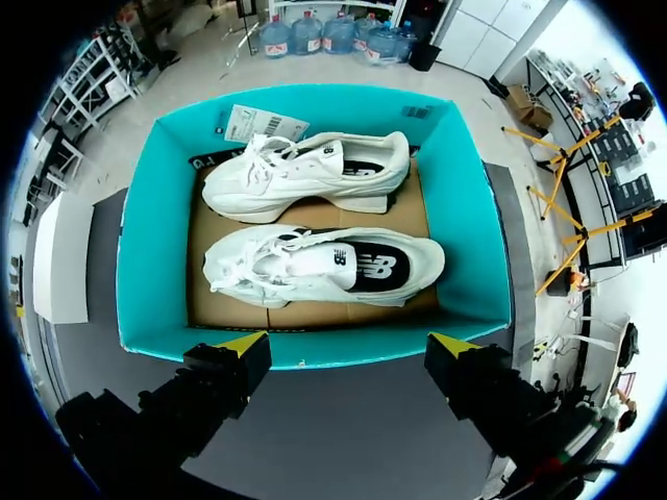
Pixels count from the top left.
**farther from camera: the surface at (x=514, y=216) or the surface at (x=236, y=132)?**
the surface at (x=514, y=216)

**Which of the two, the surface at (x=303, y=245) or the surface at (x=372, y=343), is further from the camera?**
the surface at (x=303, y=245)

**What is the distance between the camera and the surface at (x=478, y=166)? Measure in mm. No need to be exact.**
196 mm

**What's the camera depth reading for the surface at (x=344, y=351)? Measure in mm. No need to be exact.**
171 mm

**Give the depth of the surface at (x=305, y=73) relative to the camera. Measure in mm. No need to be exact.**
1322 mm

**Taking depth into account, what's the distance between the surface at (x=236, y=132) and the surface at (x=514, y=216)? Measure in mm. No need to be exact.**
554 mm

